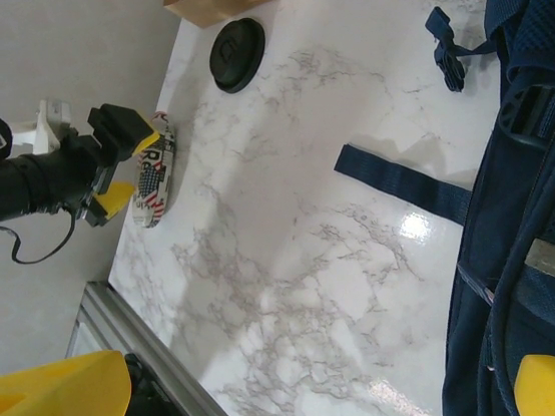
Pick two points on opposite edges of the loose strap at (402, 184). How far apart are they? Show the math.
Actual size ~ 2.3 cm
Edge pixels: (398, 197), (409, 168)
Size in the image = sqrt((409 - 398)**2 + (197 - 168)**2) = 31 px
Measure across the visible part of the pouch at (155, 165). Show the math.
Actual size ~ 16.3 cm
Edge pixels: (145, 227), (164, 113)
Size in the image = sqrt((164 - 145)**2 + (227 - 113)**2) = 116 px
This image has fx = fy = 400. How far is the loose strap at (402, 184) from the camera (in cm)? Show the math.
Depth = focal length * actual size / size in the image = 400 * 2.3 / 31 = 29.7 cm
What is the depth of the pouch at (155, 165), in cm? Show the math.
Depth = focal length * actual size / size in the image = 400 * 16.3 / 116 = 56.2 cm
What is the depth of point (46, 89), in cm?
56.2
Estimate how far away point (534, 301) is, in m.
0.12
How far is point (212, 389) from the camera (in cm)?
42.1
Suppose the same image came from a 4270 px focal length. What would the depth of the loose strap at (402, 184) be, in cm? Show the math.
Depth = focal length * actual size / size in the image = 4270 * 2.3 / 31 = 316.8 cm
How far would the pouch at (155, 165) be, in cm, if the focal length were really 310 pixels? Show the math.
Depth = focal length * actual size / size in the image = 310 * 16.3 / 116 = 43.6 cm
